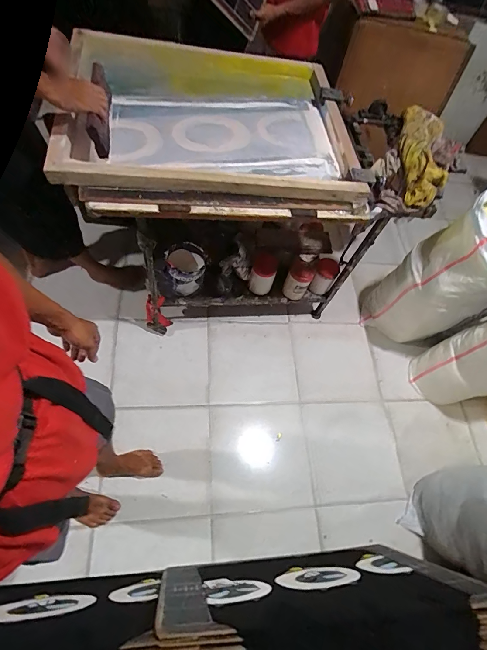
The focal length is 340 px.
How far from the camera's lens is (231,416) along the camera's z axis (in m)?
1.466

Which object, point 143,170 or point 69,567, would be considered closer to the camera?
point 143,170

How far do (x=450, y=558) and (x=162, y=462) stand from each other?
3.564ft

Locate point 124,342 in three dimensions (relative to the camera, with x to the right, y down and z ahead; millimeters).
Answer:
(-533, 77, 1518)

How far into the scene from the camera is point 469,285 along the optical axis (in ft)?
3.867

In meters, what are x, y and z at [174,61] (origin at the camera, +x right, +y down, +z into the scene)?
(-0.255, -0.971, 1.248)

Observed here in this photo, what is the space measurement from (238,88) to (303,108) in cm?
24.2

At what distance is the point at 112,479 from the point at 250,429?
564 millimetres

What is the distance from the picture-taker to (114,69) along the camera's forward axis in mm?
1179

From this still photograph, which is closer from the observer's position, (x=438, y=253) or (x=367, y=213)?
(x=367, y=213)

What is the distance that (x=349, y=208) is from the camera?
3.331 ft

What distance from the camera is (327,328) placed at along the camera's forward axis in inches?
67.68

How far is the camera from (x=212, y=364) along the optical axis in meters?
1.540

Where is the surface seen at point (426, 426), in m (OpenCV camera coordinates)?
(0.852, 0.470, 1.577)

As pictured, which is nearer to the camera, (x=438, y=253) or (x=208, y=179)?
(x=208, y=179)

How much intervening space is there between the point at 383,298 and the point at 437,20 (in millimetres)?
1512

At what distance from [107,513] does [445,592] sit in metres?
1.032

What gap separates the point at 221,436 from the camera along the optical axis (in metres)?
1.436

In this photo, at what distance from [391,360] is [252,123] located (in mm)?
1243

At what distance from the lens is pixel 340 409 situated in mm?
1531

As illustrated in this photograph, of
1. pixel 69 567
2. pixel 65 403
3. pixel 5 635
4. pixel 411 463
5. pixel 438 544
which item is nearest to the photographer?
pixel 65 403

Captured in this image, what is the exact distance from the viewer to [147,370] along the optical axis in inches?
58.70

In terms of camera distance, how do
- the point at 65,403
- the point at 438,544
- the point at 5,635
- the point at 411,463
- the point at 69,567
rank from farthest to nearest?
the point at 411,463 → the point at 438,544 → the point at 69,567 → the point at 5,635 → the point at 65,403
